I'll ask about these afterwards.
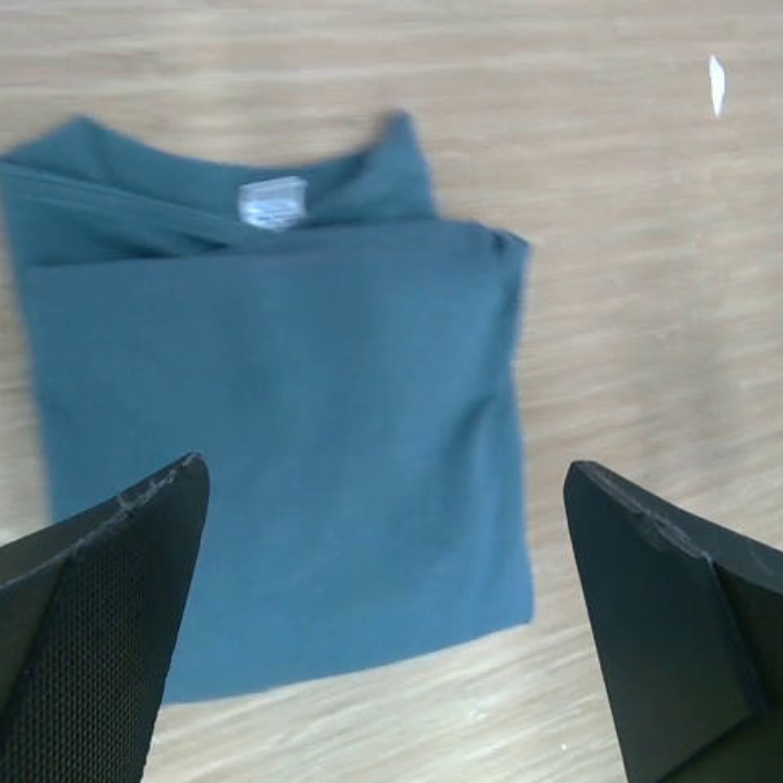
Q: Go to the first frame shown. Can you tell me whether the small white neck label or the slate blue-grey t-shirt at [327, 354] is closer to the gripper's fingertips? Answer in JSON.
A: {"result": "slate blue-grey t-shirt"}
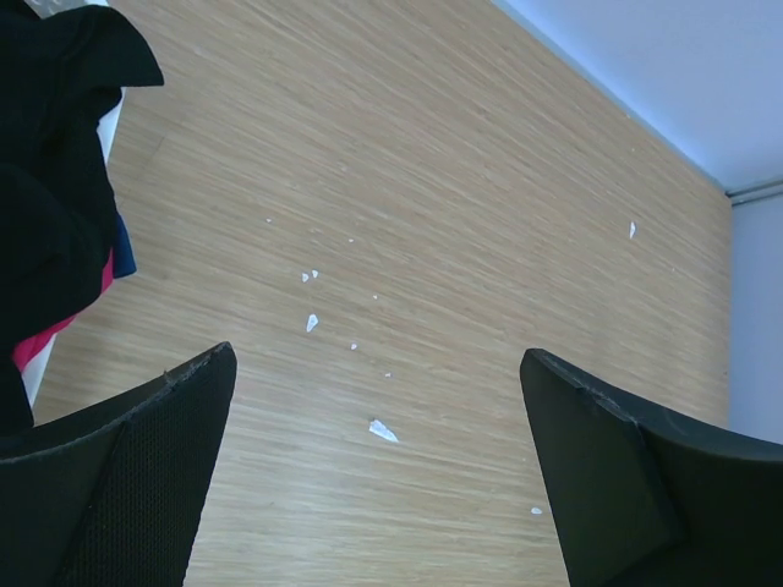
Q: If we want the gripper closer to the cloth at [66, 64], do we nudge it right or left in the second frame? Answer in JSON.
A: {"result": "left"}
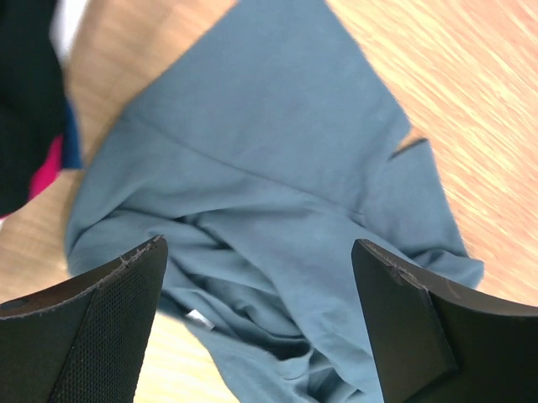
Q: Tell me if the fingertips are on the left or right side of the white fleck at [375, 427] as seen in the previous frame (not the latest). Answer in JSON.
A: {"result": "right"}
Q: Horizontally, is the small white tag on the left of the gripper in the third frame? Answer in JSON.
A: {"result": true}
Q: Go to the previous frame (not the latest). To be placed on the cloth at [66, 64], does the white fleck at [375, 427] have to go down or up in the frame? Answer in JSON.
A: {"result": "up"}
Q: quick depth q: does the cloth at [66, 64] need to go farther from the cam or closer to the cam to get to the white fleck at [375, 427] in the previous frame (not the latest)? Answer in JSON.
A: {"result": "farther"}
